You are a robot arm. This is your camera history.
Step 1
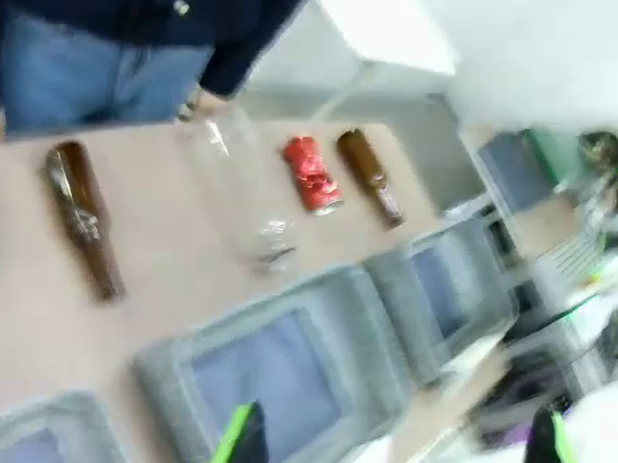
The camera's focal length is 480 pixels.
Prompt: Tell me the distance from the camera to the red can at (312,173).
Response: 29.0 inches

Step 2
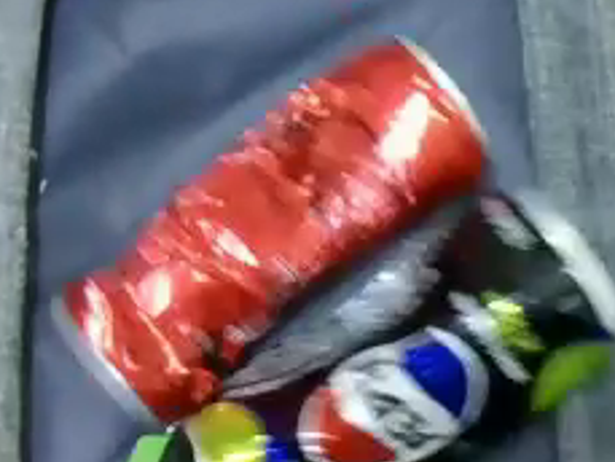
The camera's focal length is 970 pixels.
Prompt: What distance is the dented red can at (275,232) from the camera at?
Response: 10.0 inches

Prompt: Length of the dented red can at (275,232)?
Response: 4.8 inches

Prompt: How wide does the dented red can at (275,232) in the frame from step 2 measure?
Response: 1.8 inches

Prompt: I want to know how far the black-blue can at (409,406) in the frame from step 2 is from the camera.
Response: 9.9 inches

